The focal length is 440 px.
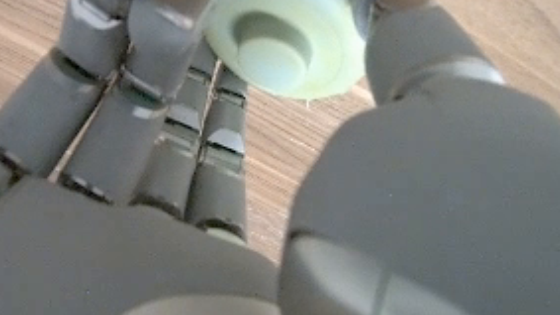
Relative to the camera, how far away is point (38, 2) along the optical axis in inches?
8.07

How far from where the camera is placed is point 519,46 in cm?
15.2

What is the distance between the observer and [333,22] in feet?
0.426

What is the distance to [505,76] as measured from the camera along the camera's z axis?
16.3cm

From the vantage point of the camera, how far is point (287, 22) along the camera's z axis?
0.130 metres

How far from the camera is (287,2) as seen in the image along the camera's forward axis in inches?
4.98

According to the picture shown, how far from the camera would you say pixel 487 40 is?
0.153m

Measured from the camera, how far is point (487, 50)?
15.6 cm
